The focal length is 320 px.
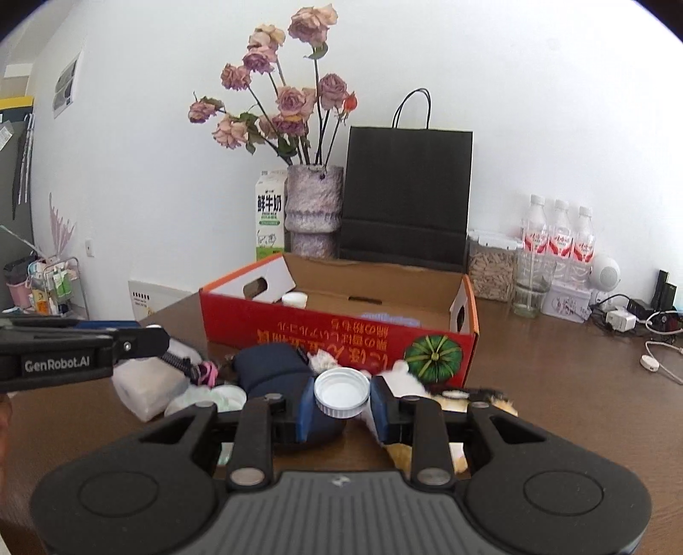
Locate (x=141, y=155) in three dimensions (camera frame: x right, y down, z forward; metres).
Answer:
(-0.729, -0.554, 0.881)

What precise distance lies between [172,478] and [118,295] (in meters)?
1.494

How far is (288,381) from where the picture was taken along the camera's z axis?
26.6 centimetres

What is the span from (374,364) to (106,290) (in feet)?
4.800

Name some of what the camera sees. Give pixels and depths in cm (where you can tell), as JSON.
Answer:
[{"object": "red cardboard box", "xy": [307, 337], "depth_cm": 33.1}, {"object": "tissue pack", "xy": [144, 391], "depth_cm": 23.2}, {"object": "brown table", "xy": [555, 376], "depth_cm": 32.7}, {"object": "glass", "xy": [532, 286]}]

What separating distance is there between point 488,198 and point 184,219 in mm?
873

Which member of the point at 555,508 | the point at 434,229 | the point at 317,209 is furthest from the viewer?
the point at 317,209

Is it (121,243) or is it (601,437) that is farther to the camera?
(121,243)

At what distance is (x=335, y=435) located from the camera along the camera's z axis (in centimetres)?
23.6

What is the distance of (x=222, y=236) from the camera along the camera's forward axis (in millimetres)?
869

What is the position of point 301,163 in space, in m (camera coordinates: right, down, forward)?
(-0.084, -0.296, 0.599)

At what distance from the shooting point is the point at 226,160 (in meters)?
0.782

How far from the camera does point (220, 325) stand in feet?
1.207

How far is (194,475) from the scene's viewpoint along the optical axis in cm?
5.3

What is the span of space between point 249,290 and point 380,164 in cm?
34.4

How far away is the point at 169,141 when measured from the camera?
2.701 feet

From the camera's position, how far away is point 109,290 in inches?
47.23

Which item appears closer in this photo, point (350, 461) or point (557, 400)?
point (350, 461)
